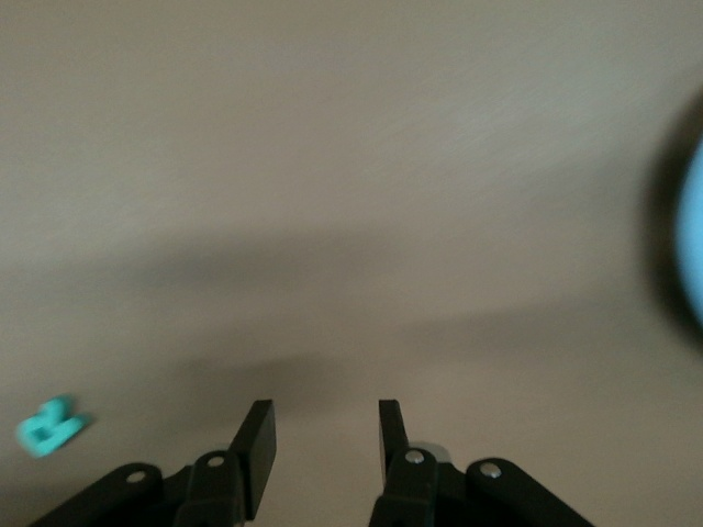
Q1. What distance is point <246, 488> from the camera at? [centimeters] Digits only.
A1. 12.0

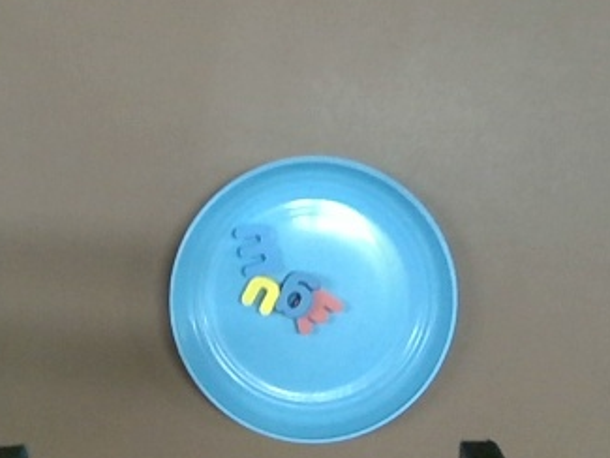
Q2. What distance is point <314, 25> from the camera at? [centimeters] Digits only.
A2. 51.6

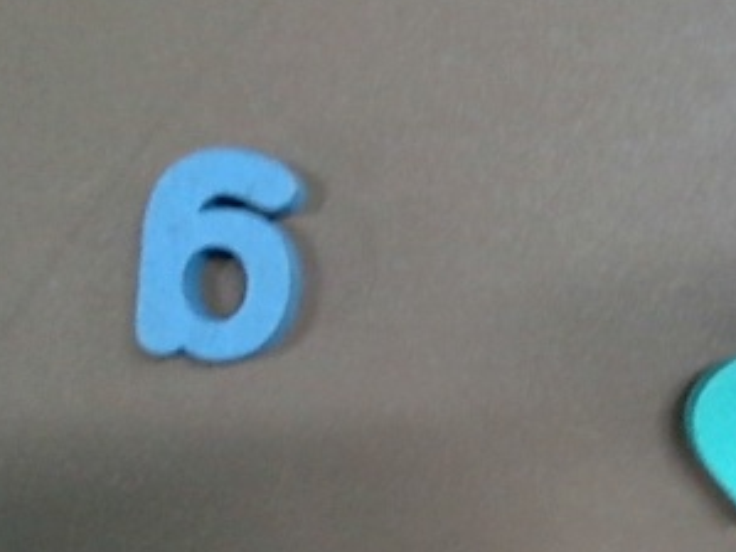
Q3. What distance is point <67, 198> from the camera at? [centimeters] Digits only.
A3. 16.7

